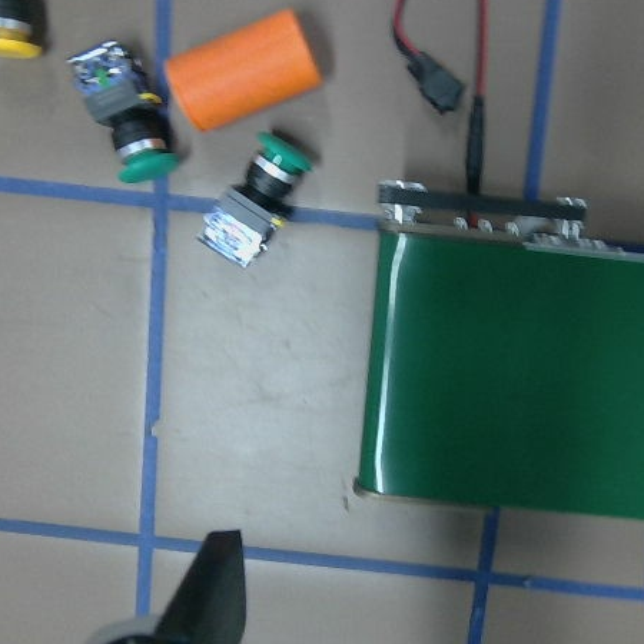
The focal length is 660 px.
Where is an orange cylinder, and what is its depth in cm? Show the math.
Pixel: (259, 65)
Endpoints: (175, 99), (307, 45)
Size in pixels = sqrt((307 - 175)**2 + (99 - 45)**2) = 143 px
Real size ~ 8.2 cm
Distance from the camera = focal length * real size / size in pixels = 660 * 8.2 / 143 = 37.8 cm
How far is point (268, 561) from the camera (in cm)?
47.1
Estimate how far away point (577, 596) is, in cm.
47.4
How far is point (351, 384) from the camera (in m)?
0.45
